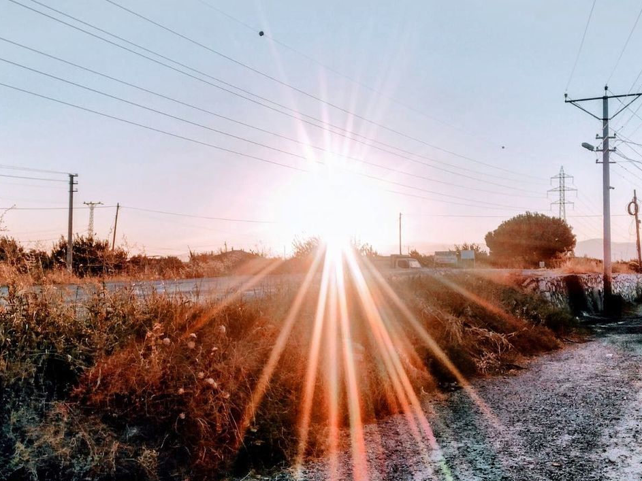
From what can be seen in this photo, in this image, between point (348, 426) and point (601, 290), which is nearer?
point (348, 426)

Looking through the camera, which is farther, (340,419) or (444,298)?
(444,298)

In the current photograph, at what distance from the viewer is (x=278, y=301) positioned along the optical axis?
7.47m

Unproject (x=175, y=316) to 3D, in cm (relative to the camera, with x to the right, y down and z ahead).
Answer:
(-158, 82, 581)

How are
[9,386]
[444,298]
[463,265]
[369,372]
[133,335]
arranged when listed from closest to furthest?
[9,386]
[133,335]
[369,372]
[444,298]
[463,265]

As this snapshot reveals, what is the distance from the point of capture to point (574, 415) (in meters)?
6.40

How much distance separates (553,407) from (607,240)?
58.2 feet

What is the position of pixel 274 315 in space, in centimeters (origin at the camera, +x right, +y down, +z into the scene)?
(-61, 96, 692)

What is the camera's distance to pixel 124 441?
4.16 meters

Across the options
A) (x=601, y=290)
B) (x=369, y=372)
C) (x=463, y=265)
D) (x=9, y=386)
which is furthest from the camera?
(x=463, y=265)

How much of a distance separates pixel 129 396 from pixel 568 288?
1695 cm

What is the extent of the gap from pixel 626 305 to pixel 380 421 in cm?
2004

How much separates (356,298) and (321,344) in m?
2.29

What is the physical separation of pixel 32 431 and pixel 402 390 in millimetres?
4390

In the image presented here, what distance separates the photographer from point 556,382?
822 cm

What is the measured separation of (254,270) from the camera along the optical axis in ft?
53.5

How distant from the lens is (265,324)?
6.56 metres

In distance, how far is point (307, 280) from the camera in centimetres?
927

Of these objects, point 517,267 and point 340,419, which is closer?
point 340,419

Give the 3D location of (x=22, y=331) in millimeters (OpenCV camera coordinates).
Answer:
(-2747, 843, 4875)

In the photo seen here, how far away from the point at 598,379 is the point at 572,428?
2886 mm

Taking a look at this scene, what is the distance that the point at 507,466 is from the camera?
4781mm

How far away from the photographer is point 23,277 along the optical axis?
5324mm
